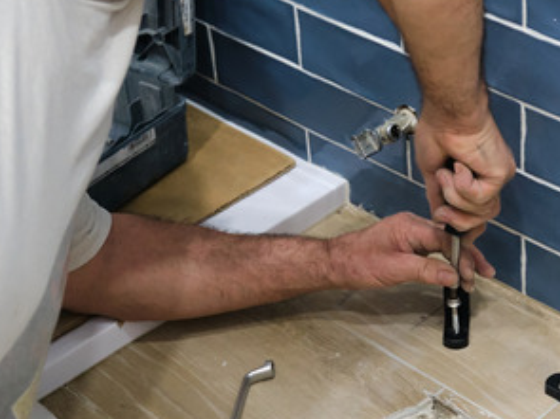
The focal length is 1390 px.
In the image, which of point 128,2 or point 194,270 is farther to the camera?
point 194,270

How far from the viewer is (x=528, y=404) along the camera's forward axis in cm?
134

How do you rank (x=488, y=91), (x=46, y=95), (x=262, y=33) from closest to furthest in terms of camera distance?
(x=46, y=95) → (x=488, y=91) → (x=262, y=33)

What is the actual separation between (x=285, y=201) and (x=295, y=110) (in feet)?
0.35

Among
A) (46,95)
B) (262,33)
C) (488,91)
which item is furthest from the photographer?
(262,33)

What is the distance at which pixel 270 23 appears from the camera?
1.56 metres

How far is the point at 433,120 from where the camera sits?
1209 mm

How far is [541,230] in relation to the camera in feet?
4.57

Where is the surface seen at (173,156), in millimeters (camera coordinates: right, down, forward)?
(-124, -62, 1669)

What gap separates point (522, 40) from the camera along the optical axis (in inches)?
49.7

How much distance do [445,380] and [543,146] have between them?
0.84 ft

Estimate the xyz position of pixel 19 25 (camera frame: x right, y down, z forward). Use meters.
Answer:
(-0.17, -0.12, 0.96)

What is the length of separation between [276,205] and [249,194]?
43 mm

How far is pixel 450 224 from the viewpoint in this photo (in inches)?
50.8

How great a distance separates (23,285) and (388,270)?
46 cm

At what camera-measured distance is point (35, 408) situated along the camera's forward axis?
4.23 ft

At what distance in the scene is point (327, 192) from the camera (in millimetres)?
1615

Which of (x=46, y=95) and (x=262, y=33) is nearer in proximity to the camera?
(x=46, y=95)

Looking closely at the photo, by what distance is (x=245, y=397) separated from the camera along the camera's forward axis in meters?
1.39

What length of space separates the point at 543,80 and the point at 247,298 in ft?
1.29

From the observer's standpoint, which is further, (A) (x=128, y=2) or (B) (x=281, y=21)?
(B) (x=281, y=21)

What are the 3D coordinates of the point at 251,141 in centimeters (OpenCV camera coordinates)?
(-3, -8, 171)

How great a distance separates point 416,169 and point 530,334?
0.72ft
